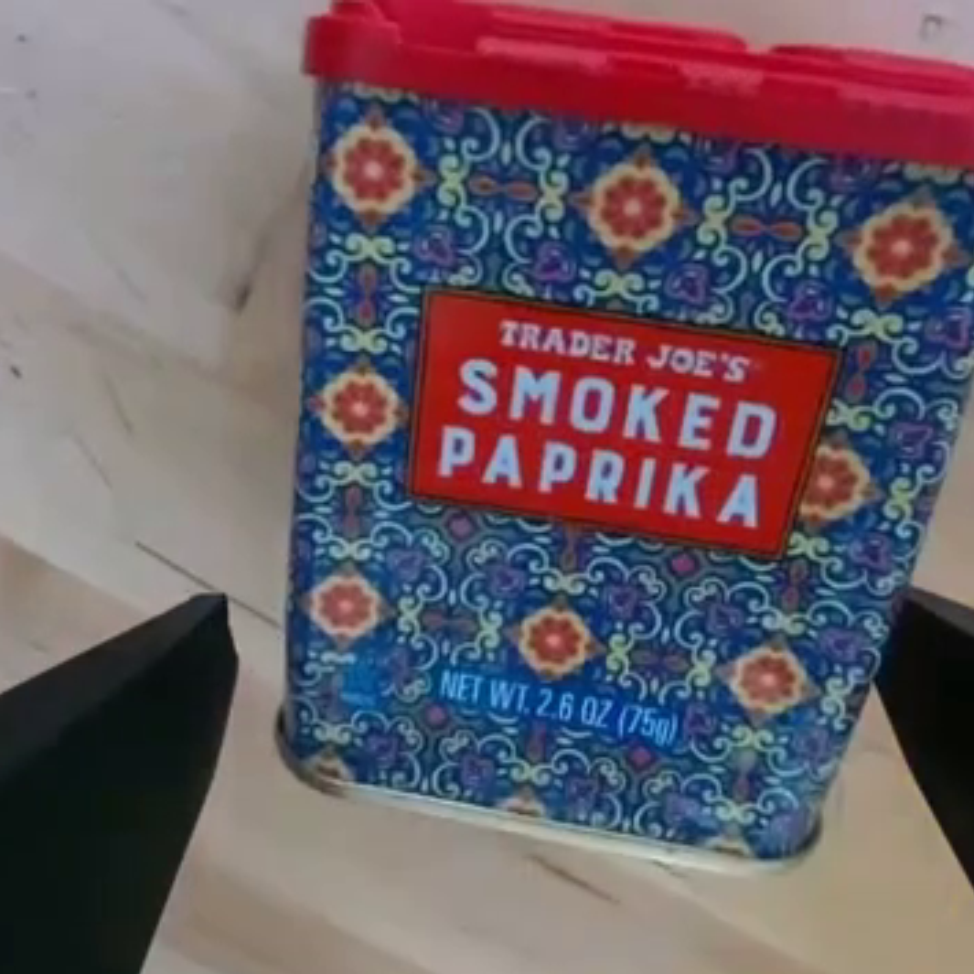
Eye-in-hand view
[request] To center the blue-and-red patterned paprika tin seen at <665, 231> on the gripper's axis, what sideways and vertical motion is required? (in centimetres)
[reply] right: 0.4 centimetres and up: 5.0 centimetres
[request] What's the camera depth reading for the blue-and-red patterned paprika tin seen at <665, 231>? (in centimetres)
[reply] 7.6 centimetres
